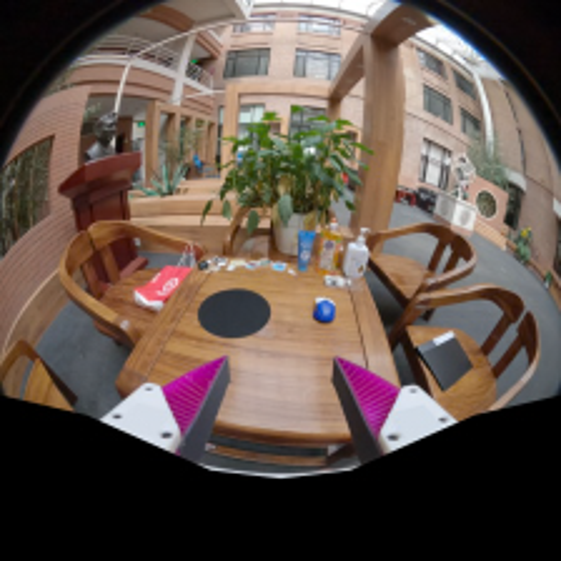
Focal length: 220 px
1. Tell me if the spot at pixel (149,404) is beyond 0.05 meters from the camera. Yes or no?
yes
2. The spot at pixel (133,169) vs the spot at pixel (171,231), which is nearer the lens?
the spot at pixel (133,169)
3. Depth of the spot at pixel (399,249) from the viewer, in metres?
2.70 meters
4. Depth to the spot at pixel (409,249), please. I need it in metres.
2.77 meters
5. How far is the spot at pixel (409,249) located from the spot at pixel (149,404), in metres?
3.35 meters
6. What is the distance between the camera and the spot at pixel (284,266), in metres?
0.88 meters
